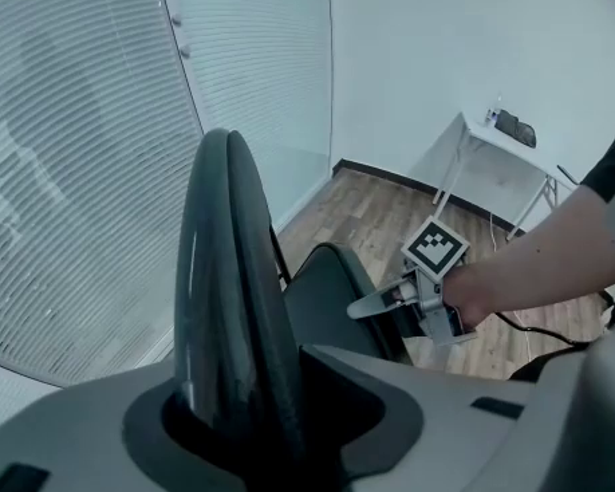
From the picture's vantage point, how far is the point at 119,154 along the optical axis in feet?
1.324

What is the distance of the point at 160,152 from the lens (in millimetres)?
513

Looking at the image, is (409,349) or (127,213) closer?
(127,213)

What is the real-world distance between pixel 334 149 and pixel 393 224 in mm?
828

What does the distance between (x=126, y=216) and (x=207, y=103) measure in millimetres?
486

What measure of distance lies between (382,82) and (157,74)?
1.502 meters

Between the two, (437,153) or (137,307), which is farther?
(437,153)

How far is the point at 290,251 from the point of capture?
131.8 cm

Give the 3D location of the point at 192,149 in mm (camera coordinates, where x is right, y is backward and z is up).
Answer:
(-405, -615, 355)

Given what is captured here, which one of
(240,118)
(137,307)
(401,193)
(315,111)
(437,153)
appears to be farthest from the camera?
(401,193)

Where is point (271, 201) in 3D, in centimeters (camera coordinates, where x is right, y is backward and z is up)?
(-21.7, -120.6, 27.3)

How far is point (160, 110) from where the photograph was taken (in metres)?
0.453

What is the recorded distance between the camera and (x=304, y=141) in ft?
4.131

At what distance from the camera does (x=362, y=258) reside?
1298 mm

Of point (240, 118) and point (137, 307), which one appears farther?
point (240, 118)

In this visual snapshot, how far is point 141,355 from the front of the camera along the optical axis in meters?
0.688

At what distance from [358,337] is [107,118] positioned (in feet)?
2.503

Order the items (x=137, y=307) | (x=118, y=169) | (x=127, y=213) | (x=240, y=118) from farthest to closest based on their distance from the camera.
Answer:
(x=240, y=118) > (x=137, y=307) > (x=127, y=213) > (x=118, y=169)

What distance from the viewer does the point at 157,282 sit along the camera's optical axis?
2.217ft

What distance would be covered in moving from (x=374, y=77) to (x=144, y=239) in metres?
1.778

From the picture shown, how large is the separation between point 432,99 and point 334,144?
0.847 meters

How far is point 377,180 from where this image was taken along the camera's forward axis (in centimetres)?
189.8

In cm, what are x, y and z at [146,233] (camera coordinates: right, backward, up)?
(-55.7, -57.2, 4.5)
